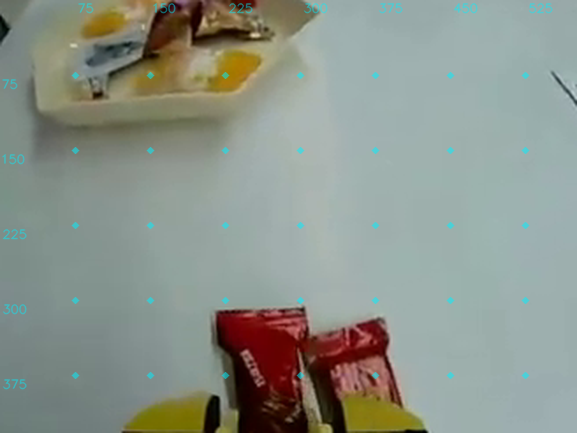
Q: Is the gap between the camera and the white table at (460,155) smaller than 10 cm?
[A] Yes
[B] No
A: [B]
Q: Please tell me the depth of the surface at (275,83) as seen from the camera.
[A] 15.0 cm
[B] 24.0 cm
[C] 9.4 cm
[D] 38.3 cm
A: [B]
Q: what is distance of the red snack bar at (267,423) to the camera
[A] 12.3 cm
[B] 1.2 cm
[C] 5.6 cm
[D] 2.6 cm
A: [A]
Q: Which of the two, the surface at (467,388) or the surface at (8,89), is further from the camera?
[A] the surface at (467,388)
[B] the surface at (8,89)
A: [B]
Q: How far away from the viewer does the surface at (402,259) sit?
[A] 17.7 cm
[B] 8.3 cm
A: [A]
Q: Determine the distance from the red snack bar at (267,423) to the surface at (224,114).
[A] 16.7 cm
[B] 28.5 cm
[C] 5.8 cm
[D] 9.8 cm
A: [A]
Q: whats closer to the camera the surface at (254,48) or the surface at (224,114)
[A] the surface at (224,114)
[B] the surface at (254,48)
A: [A]
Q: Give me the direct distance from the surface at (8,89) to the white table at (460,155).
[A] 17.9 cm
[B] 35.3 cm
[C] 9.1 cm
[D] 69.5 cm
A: [B]
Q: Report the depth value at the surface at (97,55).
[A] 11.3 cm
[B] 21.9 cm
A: [B]
